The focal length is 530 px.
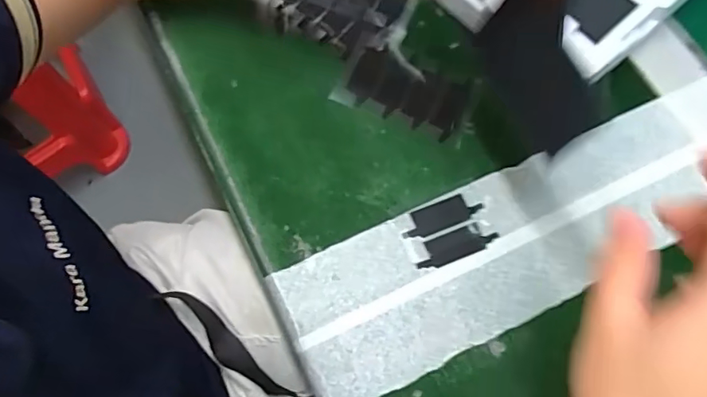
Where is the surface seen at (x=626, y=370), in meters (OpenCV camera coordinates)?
(0.094, 0.059, 0.183)

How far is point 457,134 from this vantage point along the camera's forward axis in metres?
0.357

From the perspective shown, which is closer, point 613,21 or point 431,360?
point 431,360

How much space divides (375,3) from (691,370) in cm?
30.3

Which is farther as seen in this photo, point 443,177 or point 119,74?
point 119,74

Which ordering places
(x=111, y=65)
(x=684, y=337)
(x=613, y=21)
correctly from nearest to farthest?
(x=684, y=337) < (x=613, y=21) < (x=111, y=65)

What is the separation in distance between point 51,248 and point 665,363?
29.3 cm

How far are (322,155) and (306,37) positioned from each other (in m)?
0.096

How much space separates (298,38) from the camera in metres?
0.380

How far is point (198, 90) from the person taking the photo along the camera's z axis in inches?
14.25

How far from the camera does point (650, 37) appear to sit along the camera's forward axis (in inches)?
15.20

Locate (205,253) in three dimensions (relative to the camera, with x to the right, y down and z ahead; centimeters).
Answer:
(-13.6, 5.1, 48.0)

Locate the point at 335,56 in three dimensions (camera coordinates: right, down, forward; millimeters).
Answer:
(-13, -101, 375)

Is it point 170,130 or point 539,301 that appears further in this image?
point 170,130

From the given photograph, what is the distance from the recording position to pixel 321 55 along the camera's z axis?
14.78 inches

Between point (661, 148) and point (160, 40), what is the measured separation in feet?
1.169

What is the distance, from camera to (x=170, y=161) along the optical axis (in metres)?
1.157

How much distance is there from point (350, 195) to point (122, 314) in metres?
0.159

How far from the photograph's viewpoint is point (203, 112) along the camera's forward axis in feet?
1.171

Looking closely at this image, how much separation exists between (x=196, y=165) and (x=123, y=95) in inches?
8.64

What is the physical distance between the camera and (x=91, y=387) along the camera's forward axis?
277mm

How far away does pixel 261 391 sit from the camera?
18.32 inches

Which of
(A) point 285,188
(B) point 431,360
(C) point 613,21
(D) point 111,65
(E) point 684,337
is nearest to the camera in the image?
(E) point 684,337
